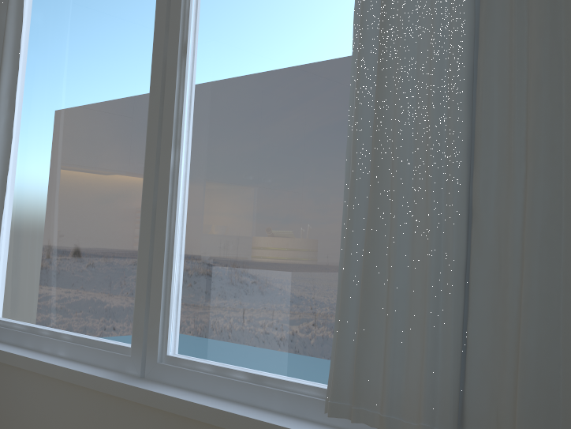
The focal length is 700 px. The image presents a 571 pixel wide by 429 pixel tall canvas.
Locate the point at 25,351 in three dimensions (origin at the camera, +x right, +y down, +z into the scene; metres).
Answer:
(-1.10, 0.58, 3.02)

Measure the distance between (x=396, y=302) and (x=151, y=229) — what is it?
3.95 ft

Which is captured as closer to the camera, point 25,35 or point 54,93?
point 54,93

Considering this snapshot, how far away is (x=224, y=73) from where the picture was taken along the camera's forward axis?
2423 mm

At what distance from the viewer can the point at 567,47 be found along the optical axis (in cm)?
148

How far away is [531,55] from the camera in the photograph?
1.50 m

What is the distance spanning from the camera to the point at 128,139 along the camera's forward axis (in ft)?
9.10

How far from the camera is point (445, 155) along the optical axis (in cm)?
161

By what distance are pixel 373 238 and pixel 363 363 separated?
30cm

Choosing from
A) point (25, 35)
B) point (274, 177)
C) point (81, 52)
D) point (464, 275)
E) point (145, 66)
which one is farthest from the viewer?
point (25, 35)

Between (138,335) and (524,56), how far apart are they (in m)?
1.69

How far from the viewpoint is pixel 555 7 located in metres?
1.49

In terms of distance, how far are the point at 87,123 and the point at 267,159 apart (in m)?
1.10

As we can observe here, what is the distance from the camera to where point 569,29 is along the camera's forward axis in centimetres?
147

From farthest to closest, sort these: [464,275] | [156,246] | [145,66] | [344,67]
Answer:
[145,66] → [156,246] → [344,67] → [464,275]

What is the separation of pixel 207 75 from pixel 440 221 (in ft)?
3.96

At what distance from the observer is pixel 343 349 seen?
5.81 ft

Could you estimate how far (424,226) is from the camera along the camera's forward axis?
162cm

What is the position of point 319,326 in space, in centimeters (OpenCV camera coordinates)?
(10, 32, 207)

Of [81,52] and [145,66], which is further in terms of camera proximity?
[81,52]

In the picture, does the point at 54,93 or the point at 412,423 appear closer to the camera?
the point at 412,423

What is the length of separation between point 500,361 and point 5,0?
285 cm

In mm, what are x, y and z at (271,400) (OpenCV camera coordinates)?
(-41, 551, 2128)
